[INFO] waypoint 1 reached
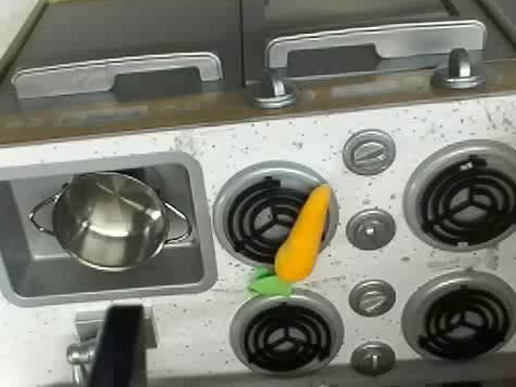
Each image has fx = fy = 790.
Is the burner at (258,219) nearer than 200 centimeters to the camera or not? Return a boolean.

true

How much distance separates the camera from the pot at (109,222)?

That's 88.6 centimeters.

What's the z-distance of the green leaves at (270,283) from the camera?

About 90.1 centimeters.

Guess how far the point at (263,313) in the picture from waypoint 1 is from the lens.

About 93.0 centimeters.

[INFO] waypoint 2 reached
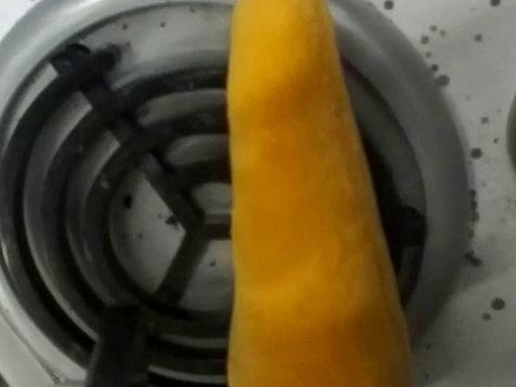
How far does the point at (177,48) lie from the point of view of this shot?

Its depth is about 19.7 centimeters.

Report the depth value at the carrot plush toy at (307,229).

I'd say 16.9 centimeters.

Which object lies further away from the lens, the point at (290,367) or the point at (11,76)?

Looks like the point at (11,76).

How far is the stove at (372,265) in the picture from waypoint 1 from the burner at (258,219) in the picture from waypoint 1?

Somewhere around 14.4 centimeters.

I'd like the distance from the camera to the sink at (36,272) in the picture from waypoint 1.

It's 92.9 centimeters away.

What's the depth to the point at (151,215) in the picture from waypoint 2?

Approximately 21.5 centimeters.

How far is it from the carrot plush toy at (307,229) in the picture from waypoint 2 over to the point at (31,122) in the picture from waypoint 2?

~7.9 centimeters

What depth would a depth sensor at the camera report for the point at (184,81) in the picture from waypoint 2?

The point at (184,81) in the picture from waypoint 2 sits about 19.5 centimeters away.

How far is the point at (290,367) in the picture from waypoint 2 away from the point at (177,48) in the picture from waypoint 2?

It comes to 8.2 centimeters.

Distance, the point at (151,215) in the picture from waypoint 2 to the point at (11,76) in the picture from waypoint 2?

Around 5.1 centimeters, point to point.

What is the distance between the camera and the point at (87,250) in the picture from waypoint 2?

The depth is 21.3 centimeters.

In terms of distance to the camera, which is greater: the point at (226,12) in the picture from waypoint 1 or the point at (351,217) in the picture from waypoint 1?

The point at (226,12) in the picture from waypoint 1.

